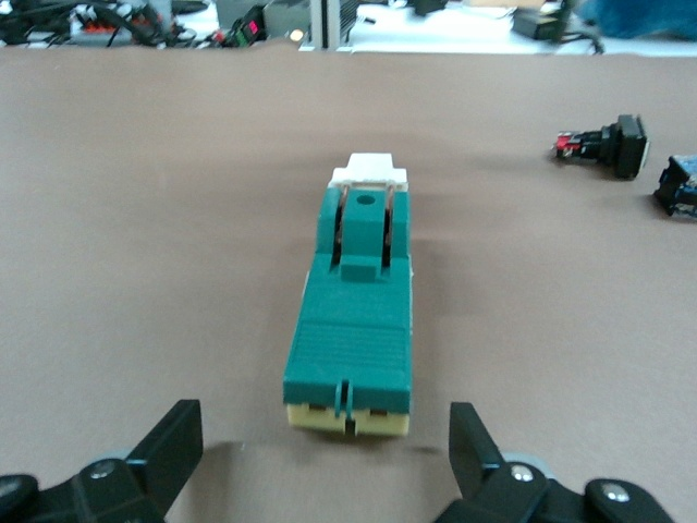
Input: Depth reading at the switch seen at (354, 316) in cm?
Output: 15.8
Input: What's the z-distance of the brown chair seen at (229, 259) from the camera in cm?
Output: No brown chair in view.
